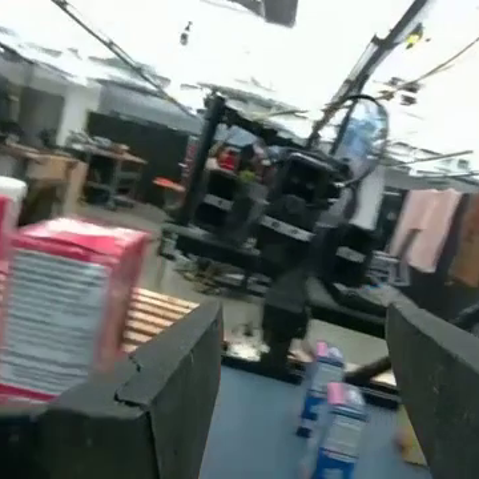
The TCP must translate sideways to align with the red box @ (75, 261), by 3.3 inches to the left.
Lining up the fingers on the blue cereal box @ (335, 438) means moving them 2.5 inches to the right and 11.9 inches down.
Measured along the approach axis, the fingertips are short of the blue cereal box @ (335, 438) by 10.6 inches.
